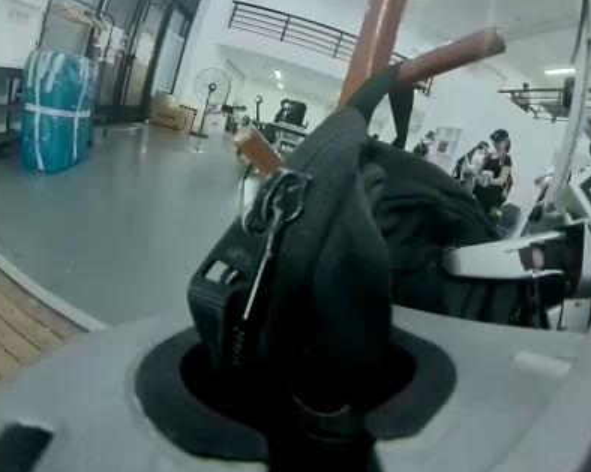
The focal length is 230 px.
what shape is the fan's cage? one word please round
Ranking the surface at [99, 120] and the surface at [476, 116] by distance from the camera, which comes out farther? surface at [476, 116]
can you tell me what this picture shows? a black bag hangs from a brown wooden stand in a big indoor room, with a wrapped blue bundle, a fan, a cardboard box and some people in the background.
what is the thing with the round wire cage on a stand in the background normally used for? it's a fan, used for blowing air around to cool a space.
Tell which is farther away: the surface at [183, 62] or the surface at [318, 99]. surface at [318, 99]
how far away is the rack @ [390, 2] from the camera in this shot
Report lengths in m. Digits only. 0.11
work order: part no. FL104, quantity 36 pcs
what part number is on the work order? the part number is FL104.
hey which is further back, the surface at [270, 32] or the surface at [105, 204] surface at [270, 32]
